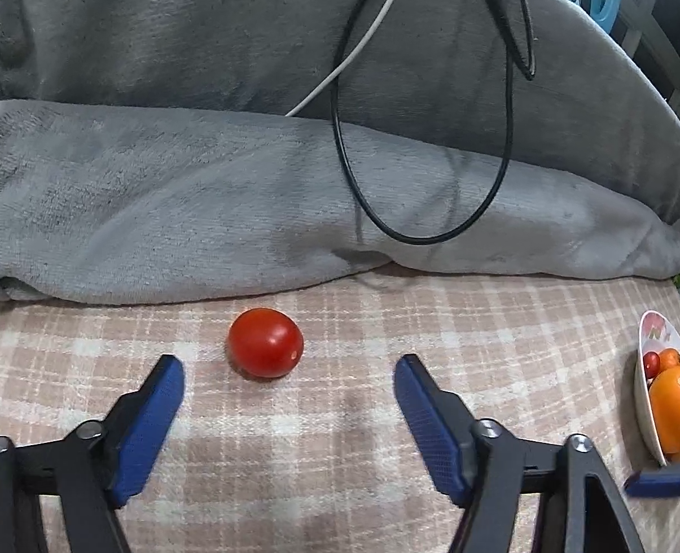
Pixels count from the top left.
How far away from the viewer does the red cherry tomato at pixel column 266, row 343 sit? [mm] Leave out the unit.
137

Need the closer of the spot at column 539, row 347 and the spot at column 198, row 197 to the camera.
spot at column 198, row 197

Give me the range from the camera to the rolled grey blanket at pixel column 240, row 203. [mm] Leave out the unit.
157

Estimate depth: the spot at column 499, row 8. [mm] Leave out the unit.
121

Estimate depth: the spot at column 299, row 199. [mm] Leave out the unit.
164

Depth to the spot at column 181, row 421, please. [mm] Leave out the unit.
128

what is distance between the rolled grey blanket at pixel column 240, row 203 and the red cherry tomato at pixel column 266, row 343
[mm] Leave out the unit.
67

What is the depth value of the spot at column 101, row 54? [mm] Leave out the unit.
113

